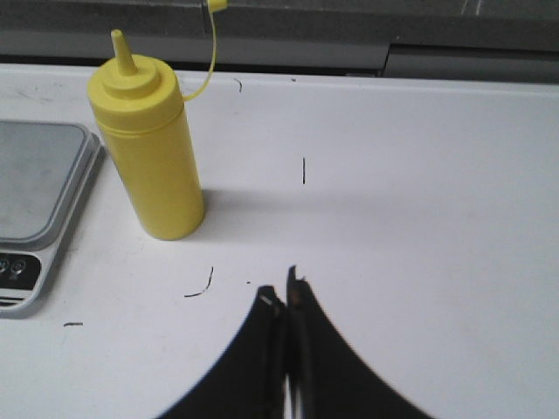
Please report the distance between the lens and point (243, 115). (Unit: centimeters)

51.3 cm

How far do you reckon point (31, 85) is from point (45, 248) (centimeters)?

26.0 cm

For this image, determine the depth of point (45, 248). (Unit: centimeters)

37.6 cm

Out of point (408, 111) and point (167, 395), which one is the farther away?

Point (408, 111)

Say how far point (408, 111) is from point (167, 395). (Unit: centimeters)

40.3 cm

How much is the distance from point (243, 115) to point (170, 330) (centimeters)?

26.4 cm

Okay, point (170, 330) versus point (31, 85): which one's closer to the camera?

Point (170, 330)

